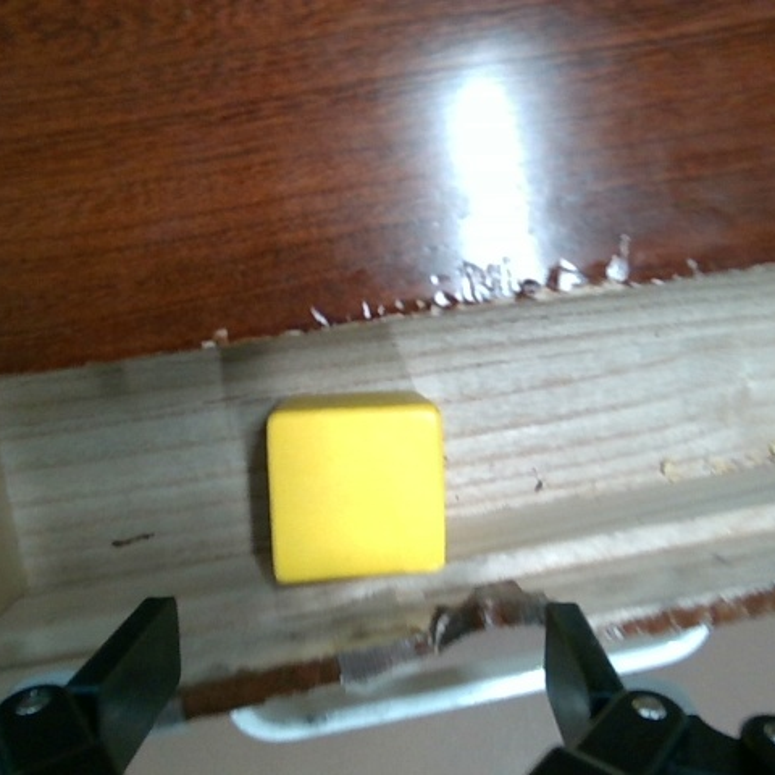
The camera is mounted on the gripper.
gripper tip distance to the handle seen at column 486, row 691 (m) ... 0.067
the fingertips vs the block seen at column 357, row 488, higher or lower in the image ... lower
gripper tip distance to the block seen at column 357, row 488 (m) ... 0.034
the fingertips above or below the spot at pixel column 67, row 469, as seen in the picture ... below
